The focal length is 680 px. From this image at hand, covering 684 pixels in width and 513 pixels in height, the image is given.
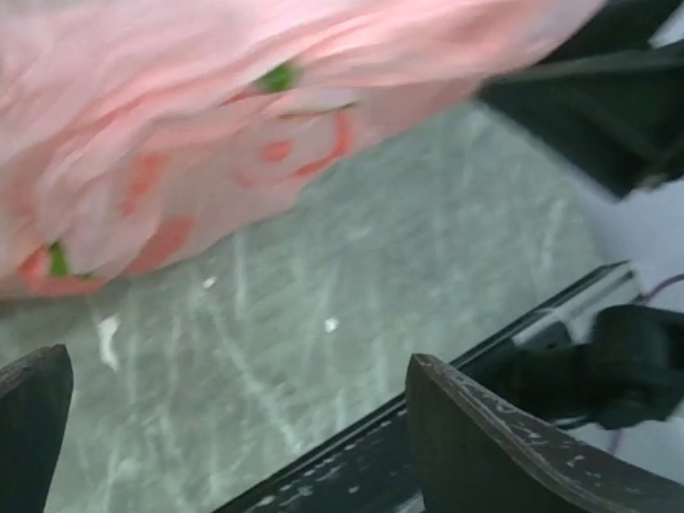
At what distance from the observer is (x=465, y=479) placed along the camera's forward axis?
0.109 m

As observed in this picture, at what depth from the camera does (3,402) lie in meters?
0.104

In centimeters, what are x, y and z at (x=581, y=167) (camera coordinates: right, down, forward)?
(10.6, -4.0, 31.9)

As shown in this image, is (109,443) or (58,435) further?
(109,443)

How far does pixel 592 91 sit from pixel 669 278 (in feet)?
1.946

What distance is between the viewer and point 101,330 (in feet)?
1.275

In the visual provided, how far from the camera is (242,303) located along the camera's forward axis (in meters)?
0.461

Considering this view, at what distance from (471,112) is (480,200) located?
9.8 centimetres

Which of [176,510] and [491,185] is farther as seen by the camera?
[491,185]

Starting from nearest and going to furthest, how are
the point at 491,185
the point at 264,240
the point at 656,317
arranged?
the point at 264,240 → the point at 656,317 → the point at 491,185

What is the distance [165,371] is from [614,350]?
1.107ft

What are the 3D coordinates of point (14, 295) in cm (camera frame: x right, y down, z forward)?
(-18.2, 2.2, 35.7)

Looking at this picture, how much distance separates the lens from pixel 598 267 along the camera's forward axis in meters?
0.801

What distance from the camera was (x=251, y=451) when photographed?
43.4 centimetres

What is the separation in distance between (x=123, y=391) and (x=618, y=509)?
0.359 m

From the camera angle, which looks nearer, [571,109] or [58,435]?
[58,435]

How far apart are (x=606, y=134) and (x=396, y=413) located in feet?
0.945

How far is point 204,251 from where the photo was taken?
0.453 metres

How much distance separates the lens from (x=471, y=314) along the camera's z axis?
2.047 feet

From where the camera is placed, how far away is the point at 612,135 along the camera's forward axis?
312 millimetres

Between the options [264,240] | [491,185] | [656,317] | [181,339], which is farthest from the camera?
[491,185]

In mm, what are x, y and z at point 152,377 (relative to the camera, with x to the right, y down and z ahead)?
(-116, 74, 402)

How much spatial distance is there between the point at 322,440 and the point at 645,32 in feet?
1.027
